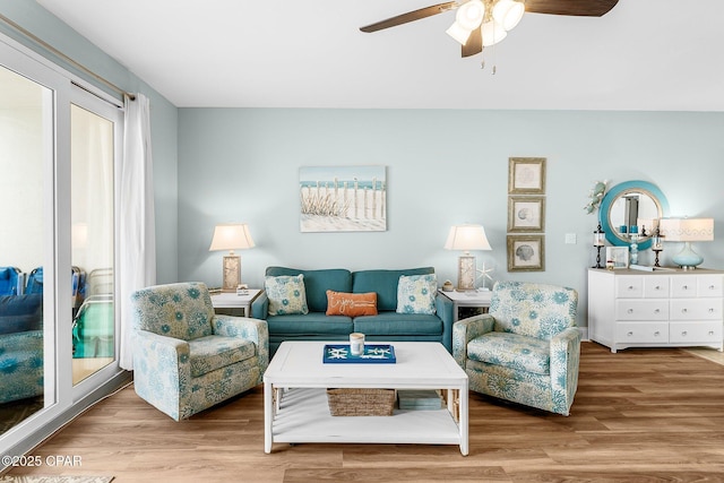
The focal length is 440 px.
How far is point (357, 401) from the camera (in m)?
2.555
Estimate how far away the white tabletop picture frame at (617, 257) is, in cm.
462.9
